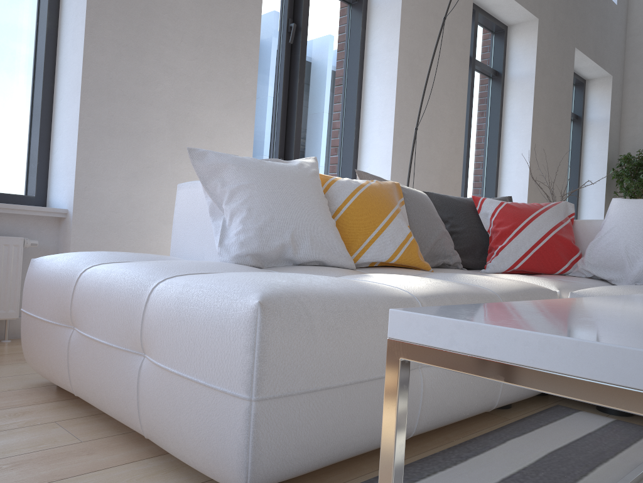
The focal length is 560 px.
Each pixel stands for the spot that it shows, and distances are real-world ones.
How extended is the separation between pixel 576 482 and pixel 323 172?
3.30m

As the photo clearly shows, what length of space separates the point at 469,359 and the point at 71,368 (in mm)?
1316

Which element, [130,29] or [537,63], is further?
[537,63]

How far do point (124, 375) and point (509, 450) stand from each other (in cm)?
98

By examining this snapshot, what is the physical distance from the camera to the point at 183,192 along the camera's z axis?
84.7 inches

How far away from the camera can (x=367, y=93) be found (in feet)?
14.3

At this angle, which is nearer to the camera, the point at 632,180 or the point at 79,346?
the point at 79,346

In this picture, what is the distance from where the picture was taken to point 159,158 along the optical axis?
2.83 meters

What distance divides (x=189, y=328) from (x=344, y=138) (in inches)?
138

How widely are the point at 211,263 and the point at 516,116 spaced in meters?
5.17

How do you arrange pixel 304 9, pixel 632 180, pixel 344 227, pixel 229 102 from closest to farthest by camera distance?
pixel 344 227, pixel 229 102, pixel 304 9, pixel 632 180

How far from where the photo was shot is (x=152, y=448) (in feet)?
4.38

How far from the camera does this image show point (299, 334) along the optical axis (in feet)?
3.42

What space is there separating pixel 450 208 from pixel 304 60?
1.73 meters

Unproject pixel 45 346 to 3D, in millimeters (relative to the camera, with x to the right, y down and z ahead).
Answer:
(-821, 311, 1657)

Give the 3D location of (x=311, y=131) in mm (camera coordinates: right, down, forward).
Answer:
(-74, -834, 4215)

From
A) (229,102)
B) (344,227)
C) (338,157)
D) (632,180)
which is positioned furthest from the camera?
(632,180)

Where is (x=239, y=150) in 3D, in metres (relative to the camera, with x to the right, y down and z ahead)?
(-0.47, -0.52, 3.18)

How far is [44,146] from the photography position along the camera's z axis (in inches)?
109

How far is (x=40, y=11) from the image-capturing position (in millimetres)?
2817

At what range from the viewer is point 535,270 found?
8.52 feet

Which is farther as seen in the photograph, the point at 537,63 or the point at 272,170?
the point at 537,63

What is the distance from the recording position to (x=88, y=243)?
2593 millimetres
